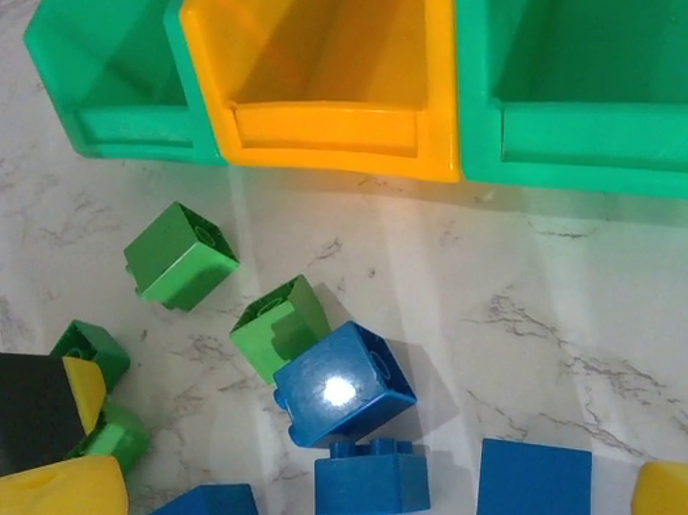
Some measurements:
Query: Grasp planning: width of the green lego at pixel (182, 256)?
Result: 5.2 centimetres
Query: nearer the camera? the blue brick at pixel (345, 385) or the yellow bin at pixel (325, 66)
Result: the blue brick
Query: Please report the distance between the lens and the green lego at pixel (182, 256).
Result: 24.0 centimetres
